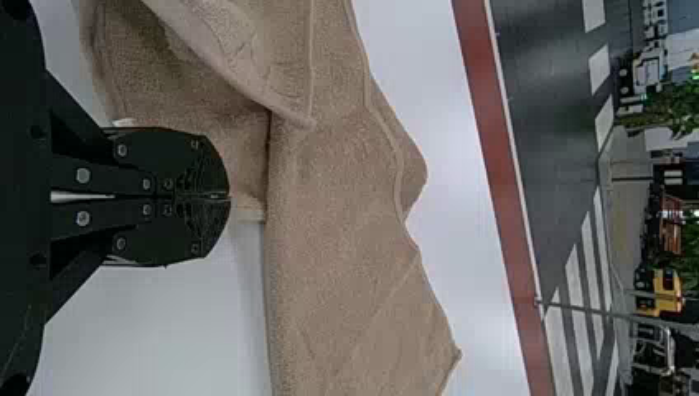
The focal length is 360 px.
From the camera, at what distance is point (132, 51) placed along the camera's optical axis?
8.38 inches

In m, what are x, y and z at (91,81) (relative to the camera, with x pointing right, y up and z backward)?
(-0.147, 0.066, -0.201)

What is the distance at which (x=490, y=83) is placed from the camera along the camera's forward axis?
266.9 centimetres

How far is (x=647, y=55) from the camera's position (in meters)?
7.889

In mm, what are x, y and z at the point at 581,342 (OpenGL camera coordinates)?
(2948, -1858, -4502)

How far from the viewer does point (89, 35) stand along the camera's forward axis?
199 mm

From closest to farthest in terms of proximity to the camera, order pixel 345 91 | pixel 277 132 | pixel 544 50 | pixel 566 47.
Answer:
pixel 277 132 → pixel 345 91 → pixel 544 50 → pixel 566 47

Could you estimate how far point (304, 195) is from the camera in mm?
297

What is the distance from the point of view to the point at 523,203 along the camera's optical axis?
3.105 meters

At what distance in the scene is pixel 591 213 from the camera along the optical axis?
16.988 feet

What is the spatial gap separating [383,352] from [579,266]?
5.173 metres

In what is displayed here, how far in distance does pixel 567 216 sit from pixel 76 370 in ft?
15.945

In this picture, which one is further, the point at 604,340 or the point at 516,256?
the point at 604,340

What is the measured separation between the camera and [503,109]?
285.4cm

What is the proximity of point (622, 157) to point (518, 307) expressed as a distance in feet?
19.000

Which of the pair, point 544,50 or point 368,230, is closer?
point 368,230

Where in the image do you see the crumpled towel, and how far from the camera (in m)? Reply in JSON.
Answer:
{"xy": [338, 215], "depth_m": 0.327}

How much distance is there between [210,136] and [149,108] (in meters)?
0.041
